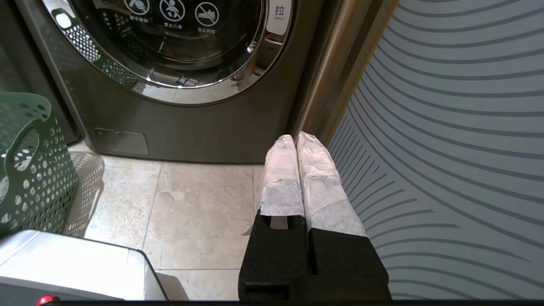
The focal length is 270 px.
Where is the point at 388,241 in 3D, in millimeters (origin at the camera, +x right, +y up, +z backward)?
(118, -89, -278)

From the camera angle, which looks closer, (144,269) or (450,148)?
(450,148)

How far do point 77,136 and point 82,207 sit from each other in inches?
10.99

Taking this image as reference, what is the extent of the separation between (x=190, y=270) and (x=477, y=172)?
0.79 metres

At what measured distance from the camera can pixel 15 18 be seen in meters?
0.65

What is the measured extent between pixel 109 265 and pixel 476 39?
2.107 feet

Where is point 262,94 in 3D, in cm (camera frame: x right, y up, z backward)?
(-3.0, 17.4, -81.2)

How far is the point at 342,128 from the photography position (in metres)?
0.39

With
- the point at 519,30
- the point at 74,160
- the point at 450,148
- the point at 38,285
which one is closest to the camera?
the point at 519,30

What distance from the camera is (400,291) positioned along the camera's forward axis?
0.833 feet

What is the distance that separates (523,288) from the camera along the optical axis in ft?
0.50

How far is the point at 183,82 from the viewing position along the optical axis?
743mm

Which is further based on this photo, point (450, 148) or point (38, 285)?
point (38, 285)

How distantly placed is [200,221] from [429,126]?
80.6cm

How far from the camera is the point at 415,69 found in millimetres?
238

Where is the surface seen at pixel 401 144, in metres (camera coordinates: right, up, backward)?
(0.122, 0.009, -0.258)

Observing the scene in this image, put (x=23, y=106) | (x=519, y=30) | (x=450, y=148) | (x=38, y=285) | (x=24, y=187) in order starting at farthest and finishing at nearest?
(x=23, y=106) → (x=24, y=187) → (x=38, y=285) → (x=450, y=148) → (x=519, y=30)

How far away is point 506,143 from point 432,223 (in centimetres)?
8.6

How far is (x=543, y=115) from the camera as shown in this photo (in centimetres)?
14.3

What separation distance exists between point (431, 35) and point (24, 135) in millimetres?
751

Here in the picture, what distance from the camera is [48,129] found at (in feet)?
2.20

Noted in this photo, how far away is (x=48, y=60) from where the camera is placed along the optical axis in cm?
69.7

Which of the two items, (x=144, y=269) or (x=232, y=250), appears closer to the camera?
(x=144, y=269)
